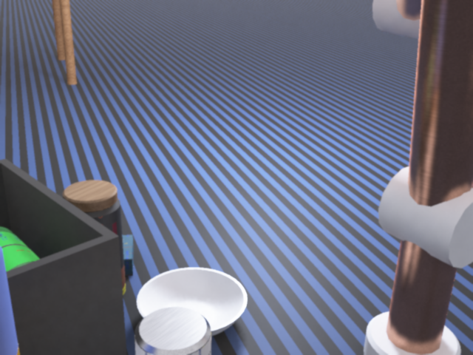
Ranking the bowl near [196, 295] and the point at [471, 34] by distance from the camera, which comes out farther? From the camera's viewpoint, the farther of the bowl near [196, 295] and the point at [471, 34] is the bowl near [196, 295].
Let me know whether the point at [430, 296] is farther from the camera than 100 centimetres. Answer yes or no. No.
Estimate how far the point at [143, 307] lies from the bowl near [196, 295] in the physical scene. The bowl near [196, 295] and the point at [143, 307] sit about 8.1 centimetres from each other.
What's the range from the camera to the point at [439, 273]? The camera sees the point at [439, 273] at a depth of 54.4 centimetres.
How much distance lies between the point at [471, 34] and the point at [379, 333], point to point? The 3D distance between the point at [471, 34] and the point at [379, 333] comes to 33.6 centimetres.
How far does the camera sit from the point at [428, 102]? From the lens, the point at [428, 102] is about 47.9 centimetres away.
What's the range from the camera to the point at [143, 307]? Measured from the camera, the point at [143, 307] is 66.3 centimetres away.
